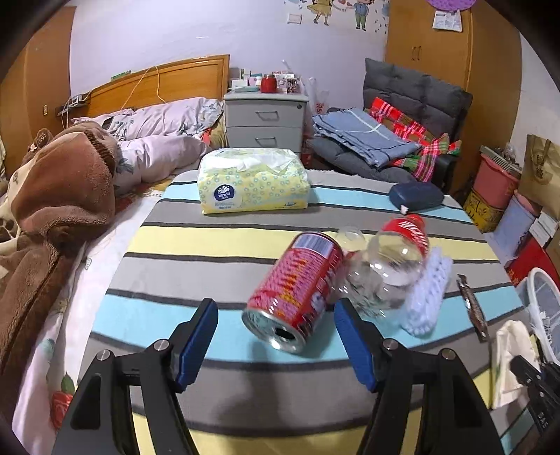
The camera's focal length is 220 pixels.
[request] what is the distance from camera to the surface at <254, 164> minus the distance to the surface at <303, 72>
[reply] -77.2 cm
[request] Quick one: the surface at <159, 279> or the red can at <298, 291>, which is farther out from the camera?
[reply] the surface at <159, 279>
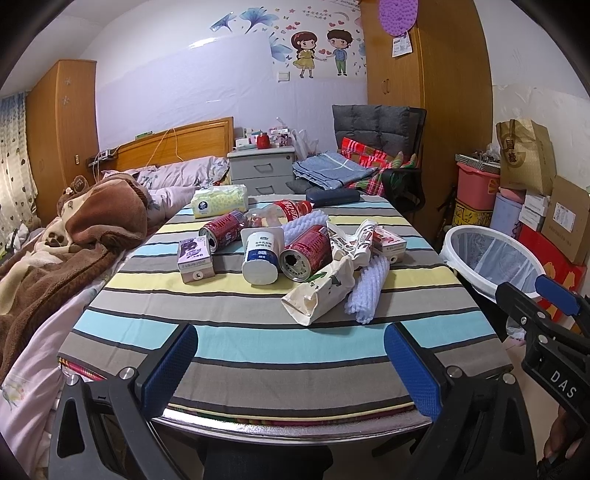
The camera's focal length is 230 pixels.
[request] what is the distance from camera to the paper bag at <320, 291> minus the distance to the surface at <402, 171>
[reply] -52.4 cm
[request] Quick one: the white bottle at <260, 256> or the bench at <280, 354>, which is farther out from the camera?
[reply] the white bottle
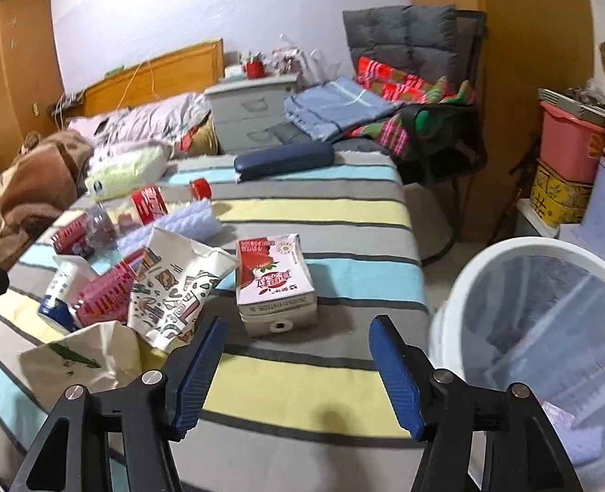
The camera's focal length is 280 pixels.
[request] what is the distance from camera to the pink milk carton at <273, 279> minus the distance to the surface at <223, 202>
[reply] -16.0 cm
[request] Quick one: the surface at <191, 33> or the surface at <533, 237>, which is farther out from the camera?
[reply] the surface at <191, 33>
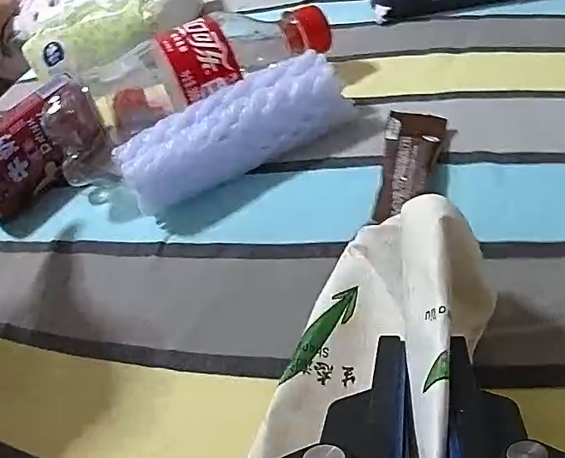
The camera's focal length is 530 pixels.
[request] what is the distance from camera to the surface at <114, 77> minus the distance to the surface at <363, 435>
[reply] 18.2 cm
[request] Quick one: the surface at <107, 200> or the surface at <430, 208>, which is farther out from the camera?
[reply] the surface at <107, 200>
